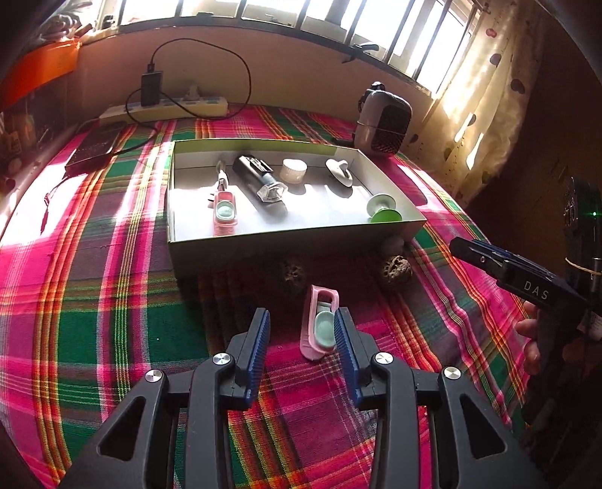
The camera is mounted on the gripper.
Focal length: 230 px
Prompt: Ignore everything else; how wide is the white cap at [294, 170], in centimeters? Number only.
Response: 2.7

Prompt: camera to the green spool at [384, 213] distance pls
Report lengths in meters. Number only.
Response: 0.213

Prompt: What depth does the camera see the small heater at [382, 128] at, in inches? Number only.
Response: 13.7

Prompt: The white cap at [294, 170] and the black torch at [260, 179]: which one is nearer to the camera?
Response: black torch

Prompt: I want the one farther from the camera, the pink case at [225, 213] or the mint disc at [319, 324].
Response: pink case

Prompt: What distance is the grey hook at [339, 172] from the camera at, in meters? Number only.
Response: 0.262

